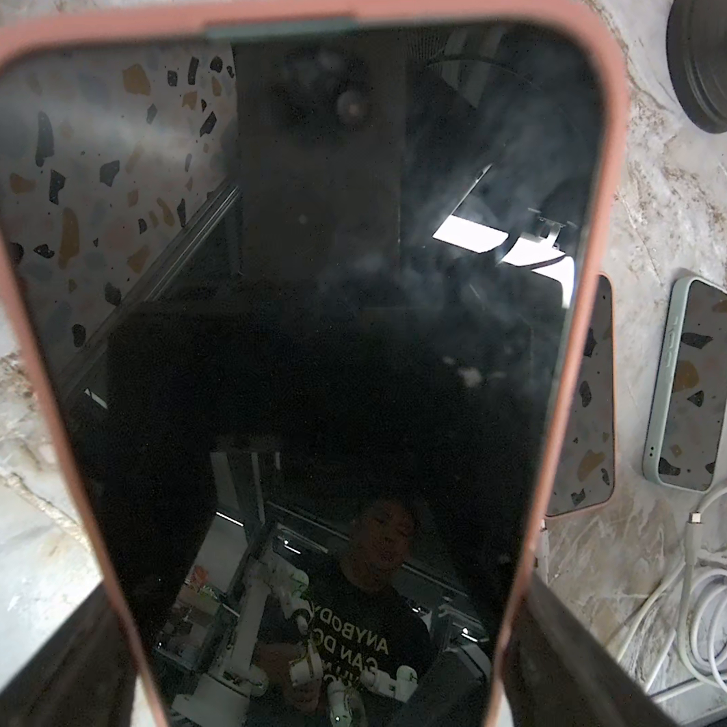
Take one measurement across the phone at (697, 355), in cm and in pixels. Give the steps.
Actual size ≈ 14.8 cm
Opposite edges: (676, 486), (709, 282)
Size in the image = sqrt((709 - 676)^2 + (486 - 282)^2) = 207 px
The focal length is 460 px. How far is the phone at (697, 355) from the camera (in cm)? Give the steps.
Depth = focal length * actual size / size in the image = 460 * 14.8 / 207 = 32.9 cm
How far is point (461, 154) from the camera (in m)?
0.056
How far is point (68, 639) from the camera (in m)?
0.068
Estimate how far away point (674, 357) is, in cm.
33.9
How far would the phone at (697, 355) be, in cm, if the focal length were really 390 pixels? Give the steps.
Depth = focal length * actual size / size in the image = 390 * 14.8 / 207 = 27.9 cm
